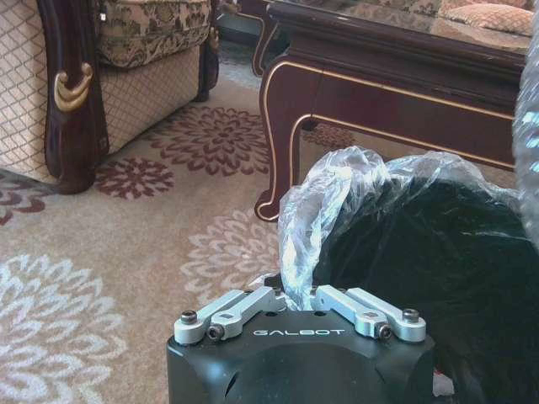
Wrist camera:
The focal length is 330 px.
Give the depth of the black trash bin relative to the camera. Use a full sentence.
The image puts the black trash bin at a depth of 10.2 inches.
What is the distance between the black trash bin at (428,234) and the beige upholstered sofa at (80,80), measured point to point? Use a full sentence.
Going straight from the black trash bin at (428,234) to the beige upholstered sofa at (80,80) covers 30.9 inches.
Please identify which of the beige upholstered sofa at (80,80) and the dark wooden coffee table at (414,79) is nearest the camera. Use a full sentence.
Comparing the beige upholstered sofa at (80,80) with the dark wooden coffee table at (414,79), the nearer to the camera is the dark wooden coffee table.
